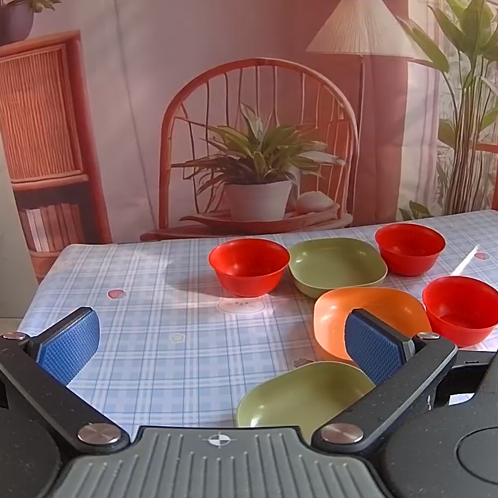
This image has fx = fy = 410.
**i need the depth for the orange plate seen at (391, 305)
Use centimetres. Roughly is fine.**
51 centimetres

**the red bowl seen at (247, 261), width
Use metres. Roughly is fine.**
0.11 metres

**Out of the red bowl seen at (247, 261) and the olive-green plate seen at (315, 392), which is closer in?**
the olive-green plate

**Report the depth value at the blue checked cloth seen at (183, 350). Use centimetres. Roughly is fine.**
49 centimetres

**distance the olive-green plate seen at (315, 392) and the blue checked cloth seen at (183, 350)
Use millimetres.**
174 millimetres

